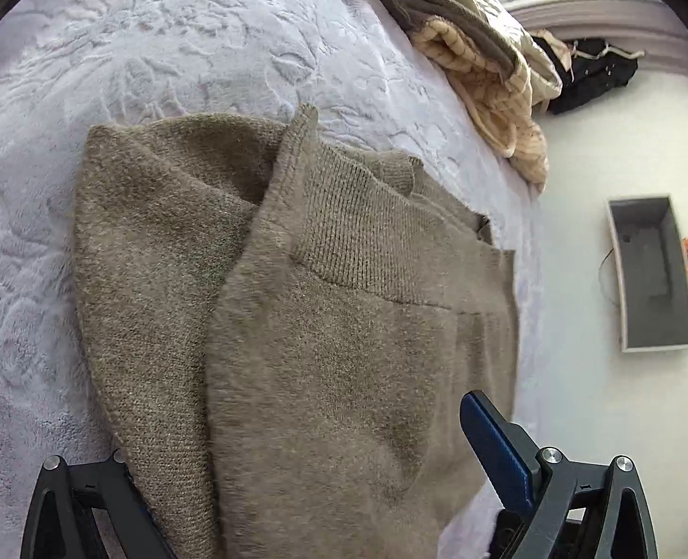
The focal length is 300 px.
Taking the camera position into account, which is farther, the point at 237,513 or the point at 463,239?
the point at 463,239

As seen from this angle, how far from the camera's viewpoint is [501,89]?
1.090 ft

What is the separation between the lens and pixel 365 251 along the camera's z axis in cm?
15.3

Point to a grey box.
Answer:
(647, 272)

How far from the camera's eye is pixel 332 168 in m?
0.147

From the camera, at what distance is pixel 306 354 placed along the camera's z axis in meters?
0.121

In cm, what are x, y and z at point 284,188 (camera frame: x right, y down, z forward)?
(-2.5, -3.9, 12.0)

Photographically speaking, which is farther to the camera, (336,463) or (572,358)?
(572,358)

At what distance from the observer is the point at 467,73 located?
35.4cm

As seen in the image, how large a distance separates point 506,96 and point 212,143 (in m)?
0.449

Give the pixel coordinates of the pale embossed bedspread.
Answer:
(120, 65)

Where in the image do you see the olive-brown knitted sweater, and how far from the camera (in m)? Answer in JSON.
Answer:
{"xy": [316, 315], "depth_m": 0.127}

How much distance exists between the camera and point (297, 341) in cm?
11.9

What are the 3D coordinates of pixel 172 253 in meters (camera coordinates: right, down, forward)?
(-0.062, -0.010, 0.094)

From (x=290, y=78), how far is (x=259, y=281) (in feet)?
0.413

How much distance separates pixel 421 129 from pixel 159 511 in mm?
309

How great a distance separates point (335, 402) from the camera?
0.414 feet

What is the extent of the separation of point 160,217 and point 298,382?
3.32 inches

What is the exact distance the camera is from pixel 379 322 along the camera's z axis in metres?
0.151
